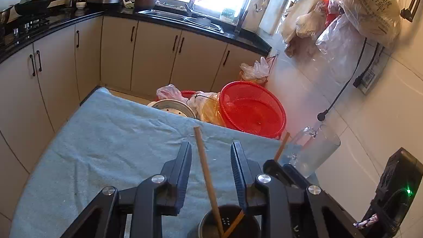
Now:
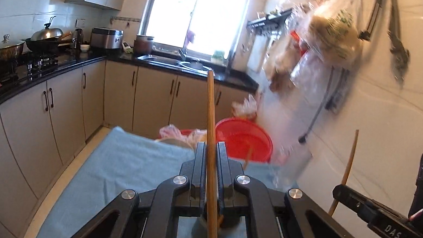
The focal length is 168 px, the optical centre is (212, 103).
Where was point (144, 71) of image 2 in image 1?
[144, 26]
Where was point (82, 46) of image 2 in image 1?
[77, 4]
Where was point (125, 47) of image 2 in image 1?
[126, 2]
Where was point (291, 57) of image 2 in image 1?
[316, 20]
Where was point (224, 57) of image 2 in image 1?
[235, 15]
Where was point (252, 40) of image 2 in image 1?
[267, 0]
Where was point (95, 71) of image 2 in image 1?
[90, 28]
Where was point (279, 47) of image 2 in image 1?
[300, 9]
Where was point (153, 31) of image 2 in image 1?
out of view
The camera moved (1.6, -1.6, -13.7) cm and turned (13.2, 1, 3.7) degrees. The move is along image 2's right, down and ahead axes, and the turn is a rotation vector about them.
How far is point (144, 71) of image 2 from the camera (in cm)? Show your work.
Match in image 1: (144, 26)
Lens distortion: too large to triangulate
Estimated depth ~ 135.2 cm
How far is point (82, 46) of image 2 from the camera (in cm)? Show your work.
Match in image 1: (77, 4)
Lens distortion: too large to triangulate
Estimated depth ~ 118.6 cm
